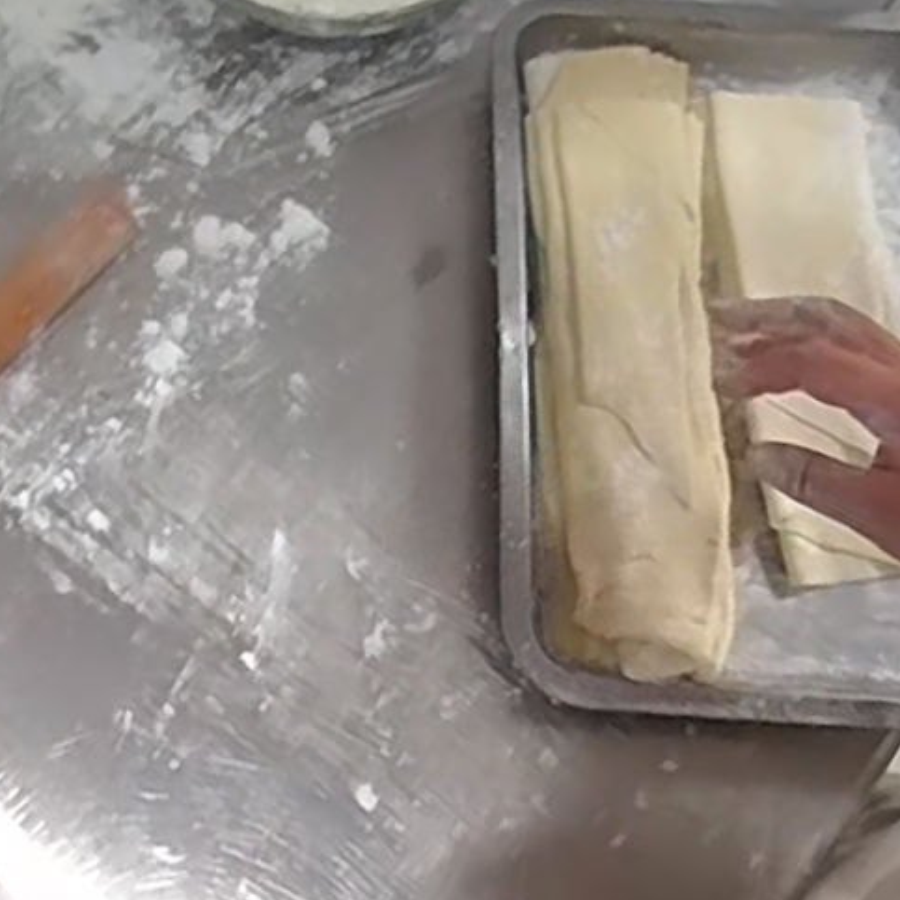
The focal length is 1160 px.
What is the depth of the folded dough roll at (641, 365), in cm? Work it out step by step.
Edges: (606, 48), (653, 683)
Actual size: about 32.3 cm
Apparent size = sqrt((653 - 606)^2 + (683 - 48)^2) = 637 px
Distance = focal length * actual size / apparent size = 1160 * 32.3 / 637 = 58.8 cm
